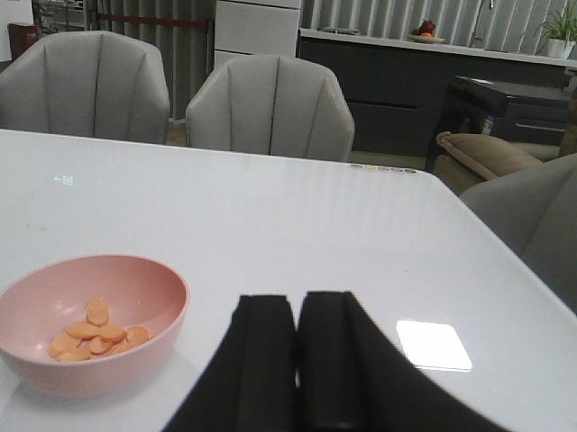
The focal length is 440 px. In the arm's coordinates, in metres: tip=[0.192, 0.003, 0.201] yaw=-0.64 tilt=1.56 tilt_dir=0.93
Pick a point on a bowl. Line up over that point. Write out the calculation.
Bowl: at (89, 319)
Where the gripper would land: (297, 327)
Offset right in the image ≈ -0.161 m
Offset up in the image ≈ 0.219 m
Image right, in the arm's axes = (cos(yaw), sin(yaw)) = (cos(-0.64), sin(-0.64)) = (0.802, -0.597)
Image up, in the arm's axes = (-sin(yaw), cos(yaw)) = (0.597, 0.802)
Move = offset right × image right + offset up × image up = -0.161 × (0.802, -0.597) + 0.219 × (0.597, 0.802) = (0.002, 0.272) m
Target = tip + move = (0.192, 0.003) + (0.002, 0.272) = (0.194, 0.275) m
Distance to move = √(0.002² + 0.272²) = 0.272 m
Lined up before moving (within 0.02 m)? 0.272 ≥ 0.02, so no
